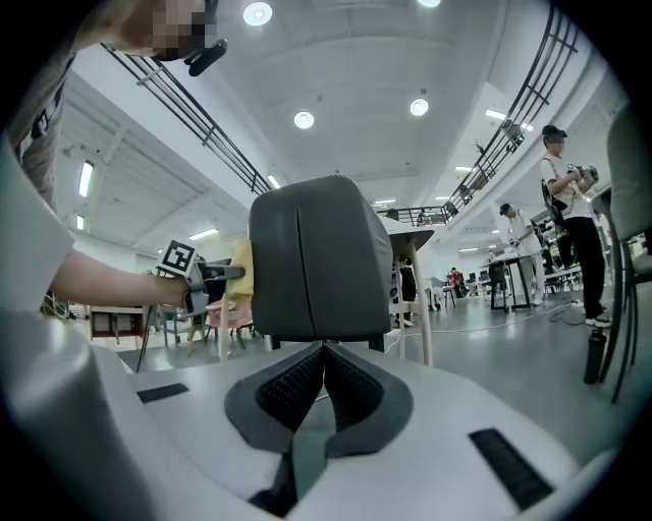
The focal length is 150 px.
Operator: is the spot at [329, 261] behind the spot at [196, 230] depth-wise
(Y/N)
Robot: N.
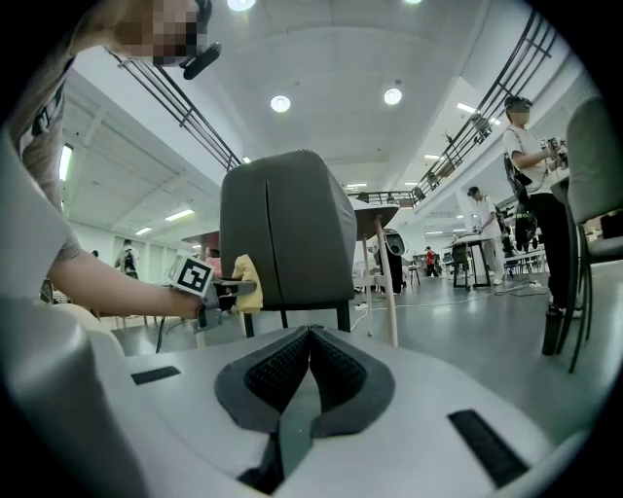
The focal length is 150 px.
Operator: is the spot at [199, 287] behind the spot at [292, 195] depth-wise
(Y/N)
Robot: N.
